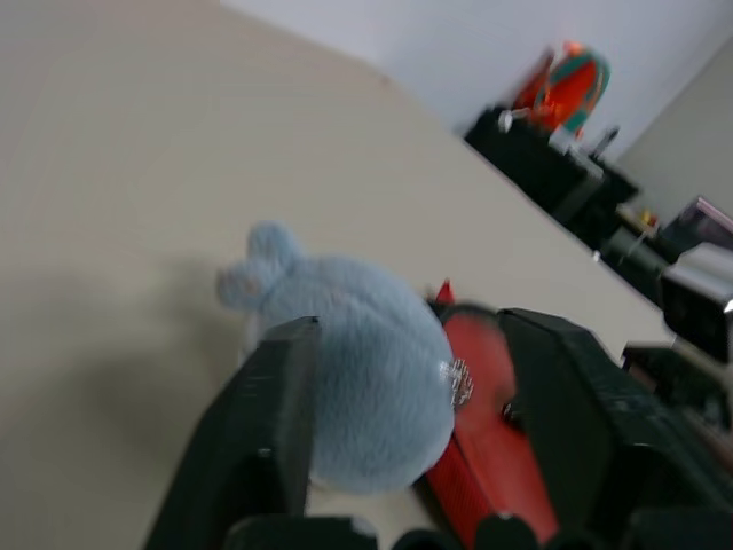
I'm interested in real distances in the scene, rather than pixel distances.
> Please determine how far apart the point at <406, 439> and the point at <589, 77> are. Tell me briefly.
Close to 1.267 metres.
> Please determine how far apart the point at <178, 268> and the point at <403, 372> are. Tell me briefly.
Close to 0.110 metres.
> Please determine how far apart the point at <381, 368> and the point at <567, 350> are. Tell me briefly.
Close to 0.058 metres.
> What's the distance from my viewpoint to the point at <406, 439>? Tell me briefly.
About 0.127 metres.
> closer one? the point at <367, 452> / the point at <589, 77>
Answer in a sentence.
The point at <367, 452> is the nearer one.
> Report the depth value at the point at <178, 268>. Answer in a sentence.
It's 0.185 metres away.
